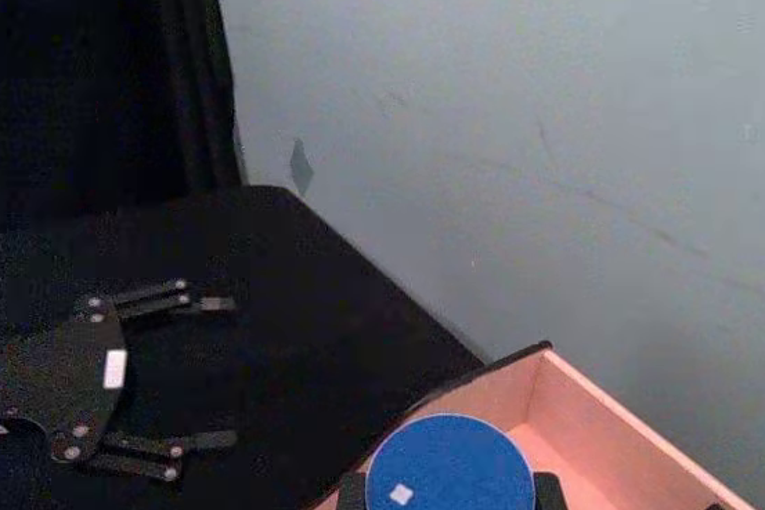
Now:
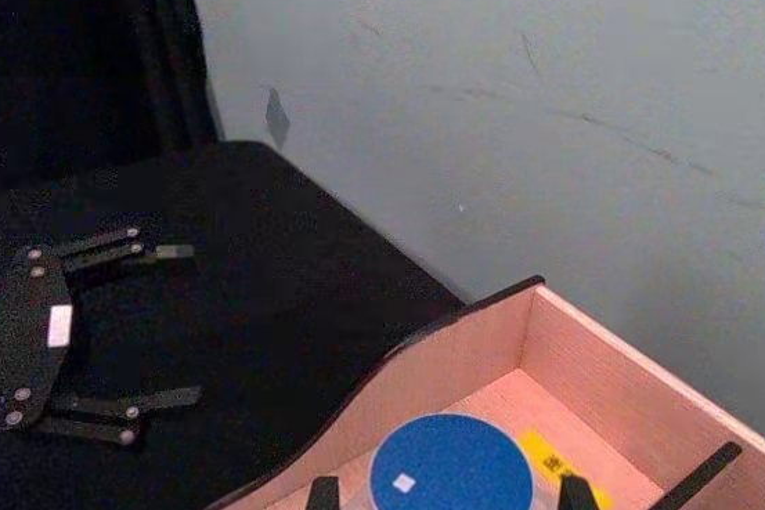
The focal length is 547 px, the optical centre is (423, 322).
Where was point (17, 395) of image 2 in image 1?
[75, 432]
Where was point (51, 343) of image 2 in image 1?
[107, 385]
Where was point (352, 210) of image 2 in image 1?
[368, 258]
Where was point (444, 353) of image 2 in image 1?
[459, 409]
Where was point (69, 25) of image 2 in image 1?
[113, 74]
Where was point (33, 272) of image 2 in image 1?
[93, 319]
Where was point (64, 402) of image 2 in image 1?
[114, 440]
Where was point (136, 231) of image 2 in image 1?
[183, 283]
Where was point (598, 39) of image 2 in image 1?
[605, 130]
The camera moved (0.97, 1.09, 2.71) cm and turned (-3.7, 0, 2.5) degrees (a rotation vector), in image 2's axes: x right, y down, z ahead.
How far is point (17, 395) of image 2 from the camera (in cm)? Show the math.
Same point in image 1: (75, 432)
Lens distortion: small
Without the rotation = (75, 432) rotated by (3.7, 0, -2.5) degrees = (83, 411)
Shift in x = 83 - 17 = 66 px
Pixels from centre = 83 - 423 = -340 px
Depth = (focal length * move right - pixels from centre * move ahead) / shift = (547 * 0.97 - (-340) * 2.71) / 66 = (530.59 - (-921.4)) / 66 = 1451.99 / 66 = 22.0 cm
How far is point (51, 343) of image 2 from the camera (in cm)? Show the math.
Same point in image 1: (107, 385)
Lens distortion: small
Without the rotation = (107, 385) rotated by (3.7, 0, -2.5) degrees = (111, 363)
Shift in x = 111 - 51 = 60 px
Pixels from centre = 111 - 423 = -312 px
Depth = (focal length * move right - pixels from centre * move ahead) / shift = (547 * 0.97 - (-312) * 2.71) / 60 = (530.59 - (-845.52)) / 60 = 1376.11 / 60 = 22.9 cm
